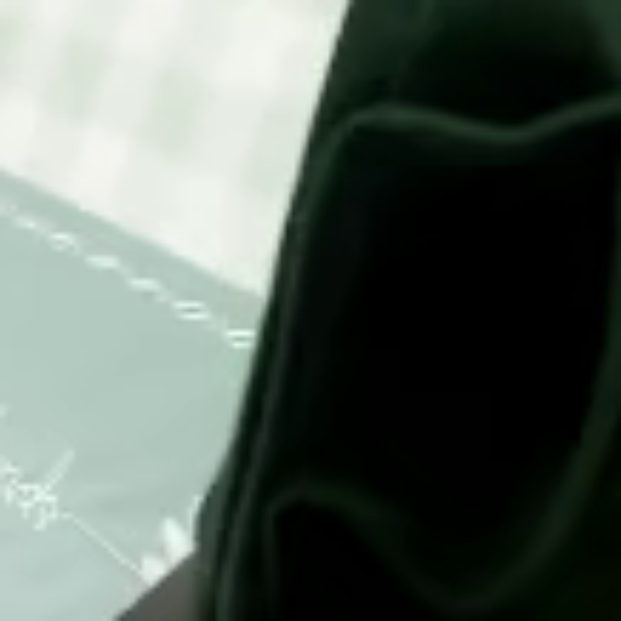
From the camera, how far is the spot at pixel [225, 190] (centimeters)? 58.7 centimeters
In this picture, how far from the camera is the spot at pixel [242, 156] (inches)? 22.9 inches
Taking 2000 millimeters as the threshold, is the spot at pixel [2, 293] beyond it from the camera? no
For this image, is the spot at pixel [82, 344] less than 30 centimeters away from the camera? no
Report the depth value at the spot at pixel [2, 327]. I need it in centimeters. 69.6 centimeters
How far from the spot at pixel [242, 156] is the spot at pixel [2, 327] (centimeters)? 19.4 centimeters
